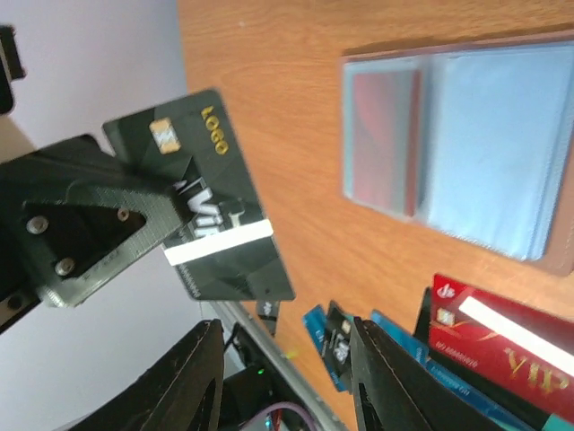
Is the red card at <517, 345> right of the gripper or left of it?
right
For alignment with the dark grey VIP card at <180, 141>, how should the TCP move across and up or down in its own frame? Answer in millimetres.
left 38 millimeters, up 41 millimeters
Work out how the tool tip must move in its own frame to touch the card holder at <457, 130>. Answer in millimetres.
right 88 millimeters, up 32 millimeters, forward 110 millimeters
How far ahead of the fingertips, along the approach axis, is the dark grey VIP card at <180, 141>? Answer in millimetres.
52 millimeters
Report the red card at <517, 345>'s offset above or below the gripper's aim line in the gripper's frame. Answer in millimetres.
down 74 millimeters
